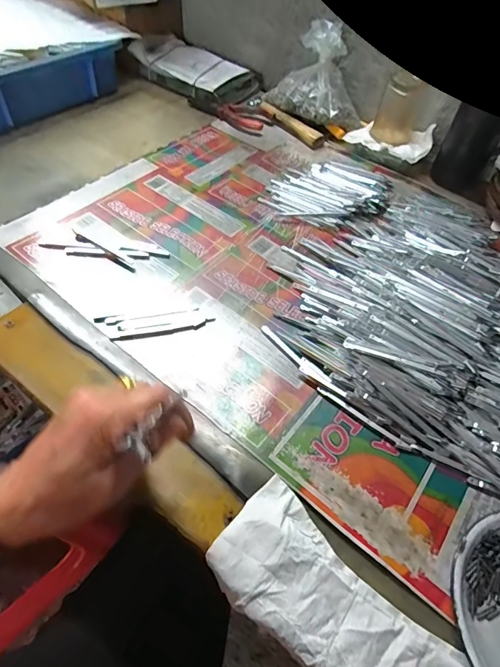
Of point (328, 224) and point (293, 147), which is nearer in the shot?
point (328, 224)

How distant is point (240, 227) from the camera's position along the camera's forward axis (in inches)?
19.25

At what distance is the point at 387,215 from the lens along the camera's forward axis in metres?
0.51

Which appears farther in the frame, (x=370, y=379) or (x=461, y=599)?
(x=370, y=379)

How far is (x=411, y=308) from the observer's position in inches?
14.80

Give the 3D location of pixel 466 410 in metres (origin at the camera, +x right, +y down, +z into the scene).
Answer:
(0.189, 0.068, 0.349)

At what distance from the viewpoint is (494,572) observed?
27.6cm

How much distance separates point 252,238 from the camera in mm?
481

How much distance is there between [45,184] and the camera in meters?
0.52

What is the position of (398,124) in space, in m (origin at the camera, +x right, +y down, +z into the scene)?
(0.216, -0.304, 0.579)

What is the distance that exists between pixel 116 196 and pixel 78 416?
0.37m

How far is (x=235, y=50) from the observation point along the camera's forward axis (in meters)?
0.71

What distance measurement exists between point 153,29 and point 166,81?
0.09m

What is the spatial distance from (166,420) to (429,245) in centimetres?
35.3

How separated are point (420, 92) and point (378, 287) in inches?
13.60

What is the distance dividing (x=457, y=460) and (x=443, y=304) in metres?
0.14

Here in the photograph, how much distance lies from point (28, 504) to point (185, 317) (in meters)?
0.22

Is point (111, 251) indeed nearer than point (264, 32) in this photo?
Yes

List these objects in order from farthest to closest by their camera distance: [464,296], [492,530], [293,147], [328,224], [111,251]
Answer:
[293,147], [328,224], [111,251], [464,296], [492,530]

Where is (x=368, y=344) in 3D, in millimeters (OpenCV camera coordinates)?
(108, 10, 364)

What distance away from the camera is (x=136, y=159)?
0.56m

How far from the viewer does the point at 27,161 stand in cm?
53.7

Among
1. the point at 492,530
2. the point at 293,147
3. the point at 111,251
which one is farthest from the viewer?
the point at 293,147
